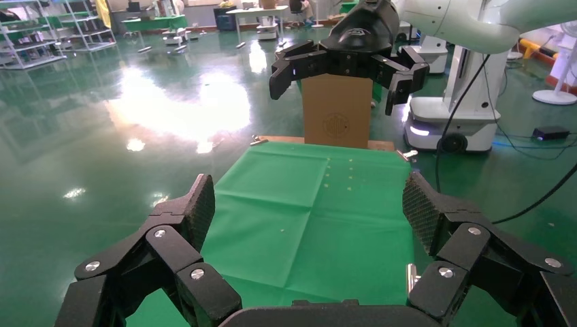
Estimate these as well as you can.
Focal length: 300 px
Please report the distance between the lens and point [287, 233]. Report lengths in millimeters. 756 millimeters
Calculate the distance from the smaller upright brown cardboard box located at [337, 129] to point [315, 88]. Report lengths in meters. 0.282 meters
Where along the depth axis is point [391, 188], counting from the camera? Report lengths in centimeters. 90.6 centimeters
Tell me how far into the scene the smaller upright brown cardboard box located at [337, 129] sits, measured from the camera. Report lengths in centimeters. 175.7 centimeters
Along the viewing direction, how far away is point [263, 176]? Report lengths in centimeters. 95.9 centimeters
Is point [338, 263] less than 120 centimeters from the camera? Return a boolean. True
